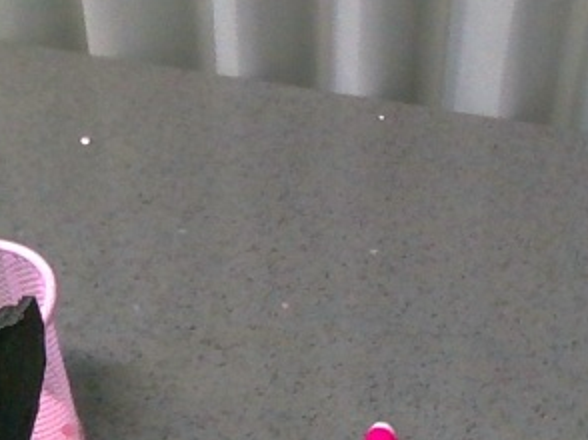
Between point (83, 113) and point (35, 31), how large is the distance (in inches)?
7.23

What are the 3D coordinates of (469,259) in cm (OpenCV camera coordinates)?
(11.1, 2.4, 50.7)

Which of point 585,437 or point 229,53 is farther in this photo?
point 229,53

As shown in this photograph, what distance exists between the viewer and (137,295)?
483 mm

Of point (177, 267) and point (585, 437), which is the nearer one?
point (585, 437)

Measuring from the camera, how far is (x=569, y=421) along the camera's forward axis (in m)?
0.405

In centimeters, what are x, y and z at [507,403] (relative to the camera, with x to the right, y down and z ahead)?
(11.0, 9.4, 41.5)

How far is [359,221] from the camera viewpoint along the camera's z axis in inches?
21.29

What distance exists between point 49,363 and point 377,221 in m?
0.262

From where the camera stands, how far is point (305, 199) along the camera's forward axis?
56.1 centimetres

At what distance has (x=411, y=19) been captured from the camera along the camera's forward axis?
0.672 meters

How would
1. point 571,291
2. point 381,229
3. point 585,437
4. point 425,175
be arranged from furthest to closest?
point 425,175
point 381,229
point 571,291
point 585,437

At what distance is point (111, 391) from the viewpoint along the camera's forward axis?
0.423 m

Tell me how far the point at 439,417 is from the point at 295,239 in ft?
0.534

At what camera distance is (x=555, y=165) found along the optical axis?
1.969 feet

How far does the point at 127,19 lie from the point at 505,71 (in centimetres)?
35.0

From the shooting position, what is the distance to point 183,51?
2.521 ft

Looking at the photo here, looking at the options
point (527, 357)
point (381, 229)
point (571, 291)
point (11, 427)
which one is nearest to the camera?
point (11, 427)

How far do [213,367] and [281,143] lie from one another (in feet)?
0.783

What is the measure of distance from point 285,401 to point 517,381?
12.3 centimetres

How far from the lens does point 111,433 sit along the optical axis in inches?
15.81

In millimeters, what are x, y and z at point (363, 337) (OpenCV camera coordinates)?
(39, 65, 454)

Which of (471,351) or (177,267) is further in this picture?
(177,267)
